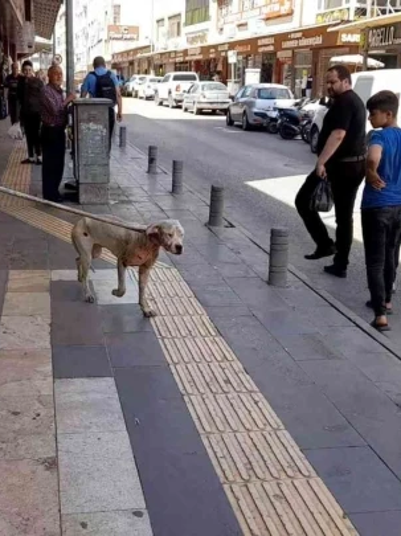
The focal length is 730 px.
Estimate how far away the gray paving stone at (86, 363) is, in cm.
472.3
